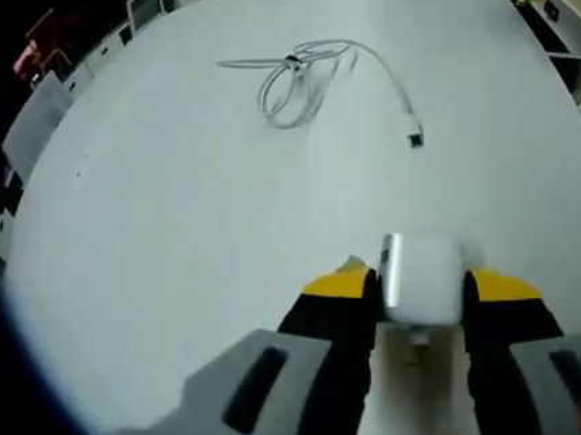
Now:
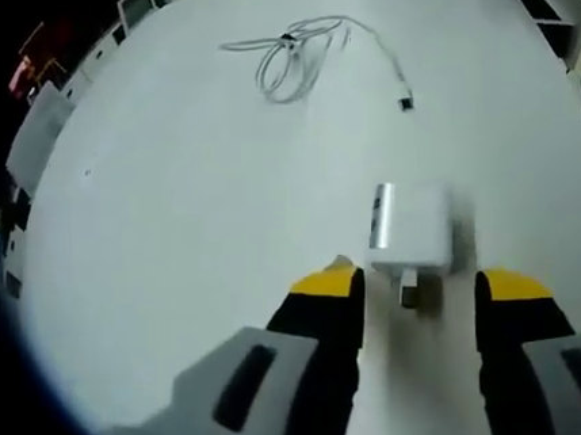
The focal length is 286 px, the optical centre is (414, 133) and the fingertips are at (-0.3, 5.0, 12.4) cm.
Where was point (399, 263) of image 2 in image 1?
[408, 322]
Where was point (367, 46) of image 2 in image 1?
[376, 74]
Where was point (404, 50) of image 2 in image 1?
[413, 80]
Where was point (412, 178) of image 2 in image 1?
[419, 219]
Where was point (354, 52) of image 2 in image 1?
[361, 79]
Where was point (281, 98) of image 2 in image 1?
[283, 122]
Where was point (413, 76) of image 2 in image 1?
[423, 108]
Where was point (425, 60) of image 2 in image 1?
[436, 92]
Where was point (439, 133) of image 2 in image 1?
[447, 170]
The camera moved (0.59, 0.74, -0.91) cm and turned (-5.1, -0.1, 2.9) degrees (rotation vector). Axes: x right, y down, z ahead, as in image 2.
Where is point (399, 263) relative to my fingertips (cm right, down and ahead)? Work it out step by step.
Match in image 1: (408, 322)
Lens distortion: too large to triangulate
Depth by eye ≈ 10.9 cm
Right of the camera ≈ -0.6 cm
Down from the camera ≈ 5.3 cm
From the fingertips = (right, down, depth) - fingertips = (-0.6, 5.3, 10.9) - (-0.3, 5.0, 12.4) = (-0.3, 0.3, -1.5) cm
Between the fingers? yes
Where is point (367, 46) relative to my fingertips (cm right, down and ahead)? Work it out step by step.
Match in image 1: (376, 74)
Lens distortion: small
With the camera's turn undone = (376, 74) rotated by (5.1, 0.1, -2.9) degrees = (372, 49)
Shift in x = 372 - 367 = 5 px, too small to triangulate
Depth by eye ≈ 26.2 cm
Right of the camera ≈ -4.4 cm
Down from the camera ≈ -8.3 cm
From the fingertips = (right, down, depth) - fingertips = (-4.4, -8.3, 26.2) - (-0.3, 5.0, 12.4) = (-4.1, -13.3, 13.8) cm
Between the fingers? no
